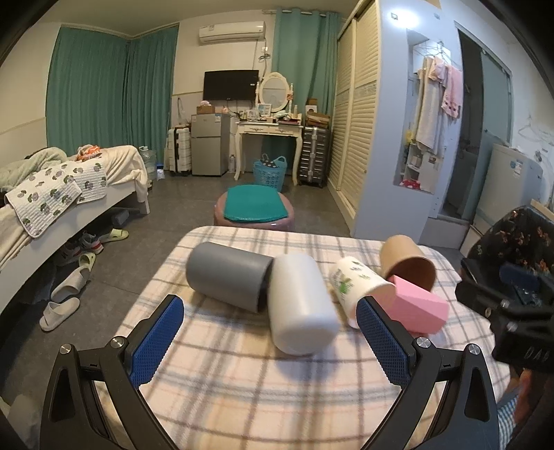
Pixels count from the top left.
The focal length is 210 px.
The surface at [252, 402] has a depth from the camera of 0.16 metres.
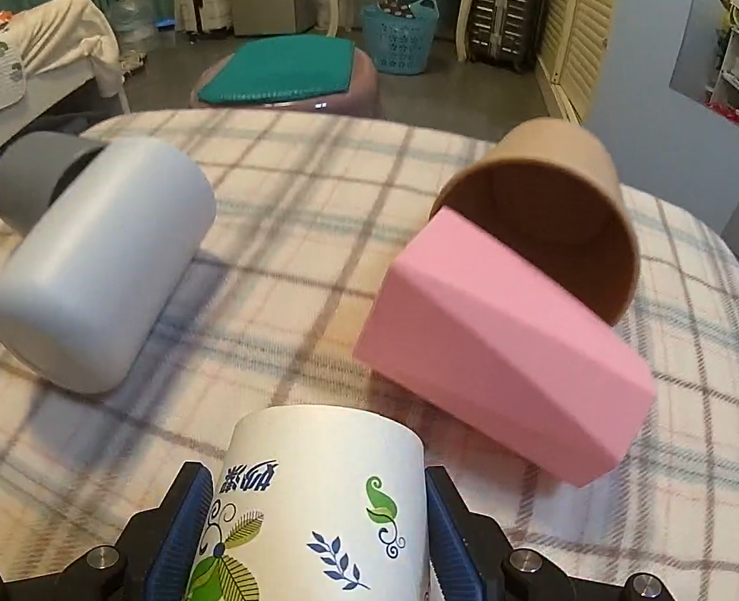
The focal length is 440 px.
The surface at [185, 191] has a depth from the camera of 0.18 metres.
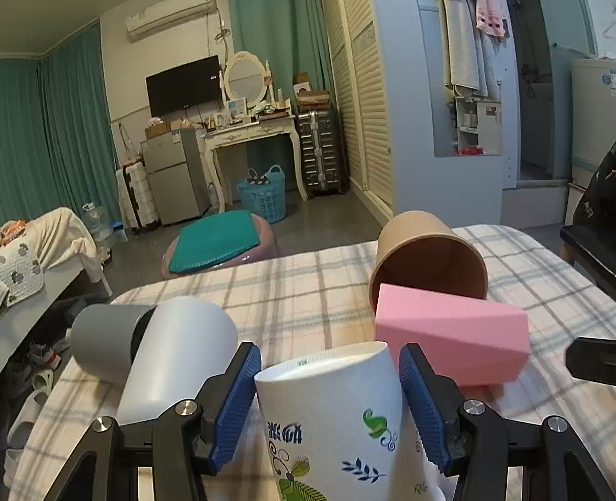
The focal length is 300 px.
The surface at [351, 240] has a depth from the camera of 1.62 metres.
